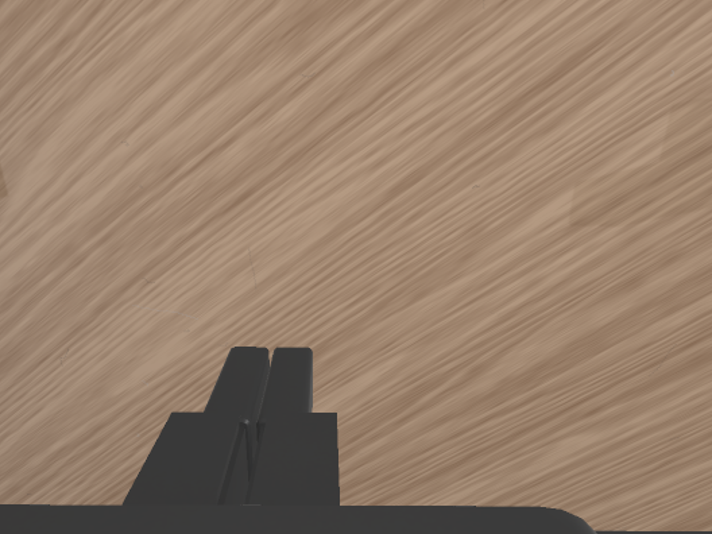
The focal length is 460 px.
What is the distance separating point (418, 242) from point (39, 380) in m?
0.19

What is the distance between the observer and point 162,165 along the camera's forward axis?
0.18 metres

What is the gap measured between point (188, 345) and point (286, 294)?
53 millimetres

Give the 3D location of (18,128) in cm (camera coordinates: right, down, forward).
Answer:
(-13.1, -5.3, 17.2)

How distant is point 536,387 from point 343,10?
0.18m

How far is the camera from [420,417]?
22.0cm

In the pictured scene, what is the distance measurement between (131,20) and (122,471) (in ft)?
0.69

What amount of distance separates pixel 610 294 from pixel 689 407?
2.99 inches

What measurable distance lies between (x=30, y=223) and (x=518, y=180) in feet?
0.66

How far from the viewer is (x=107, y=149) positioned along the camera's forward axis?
0.577 feet

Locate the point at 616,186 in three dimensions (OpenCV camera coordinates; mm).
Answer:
(102, -31, 187)

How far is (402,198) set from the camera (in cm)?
18.6

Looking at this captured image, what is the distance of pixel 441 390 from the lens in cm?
21.5

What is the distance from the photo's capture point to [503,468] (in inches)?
9.11

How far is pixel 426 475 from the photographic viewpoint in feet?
0.76

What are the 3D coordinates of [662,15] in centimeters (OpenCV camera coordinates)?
(10.6, -8.6, 16.9)

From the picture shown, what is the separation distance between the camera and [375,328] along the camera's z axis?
20.4 centimetres

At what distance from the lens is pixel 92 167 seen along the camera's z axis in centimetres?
17.8
